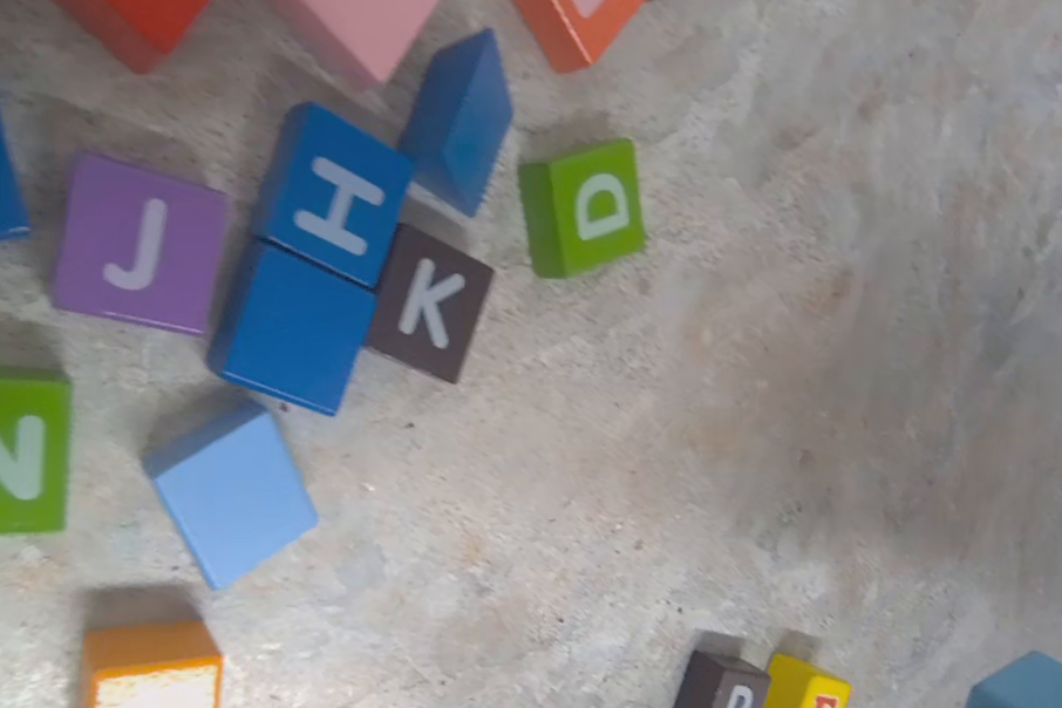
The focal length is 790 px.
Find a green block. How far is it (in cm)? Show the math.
Position in the image: (583, 191)
Edge pixels: (526, 219), (641, 200)
Span in the image = √((641 − 526)² + (219 − 200)²) = 117 px
Physical span ≈ 3.3 cm
Depth = focal length × physical span / span in the image = 790 × 3.3 / 117 = 22.3 cm
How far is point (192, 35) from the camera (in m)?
0.169
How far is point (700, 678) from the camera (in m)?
0.284
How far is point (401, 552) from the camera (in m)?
0.218
